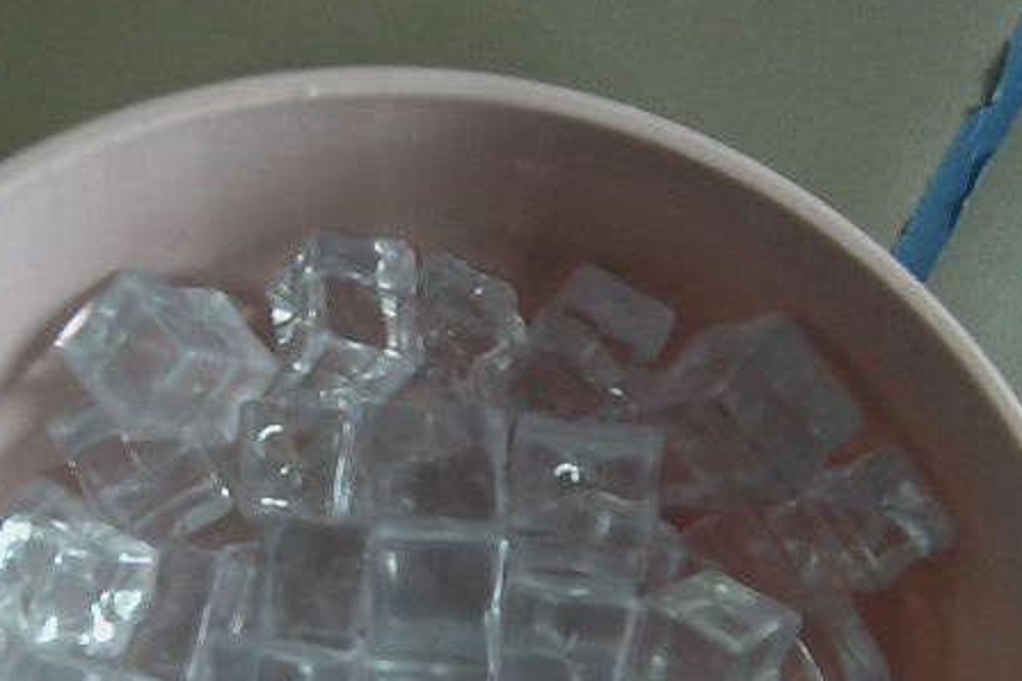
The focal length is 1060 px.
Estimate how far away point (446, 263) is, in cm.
18.5
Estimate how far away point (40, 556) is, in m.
0.17
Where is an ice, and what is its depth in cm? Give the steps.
Location: (161, 353)
Opposite edges: (105, 289), (235, 428)
Size in pixels = sqrt((235 - 105)^2 + (428 - 289)^2) = 190 px
Physical size: about 3.0 cm
Distance = focal length * physical size / size in pixels = 1060 * 3.0 / 190 = 16.7 cm
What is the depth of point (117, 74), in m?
0.23
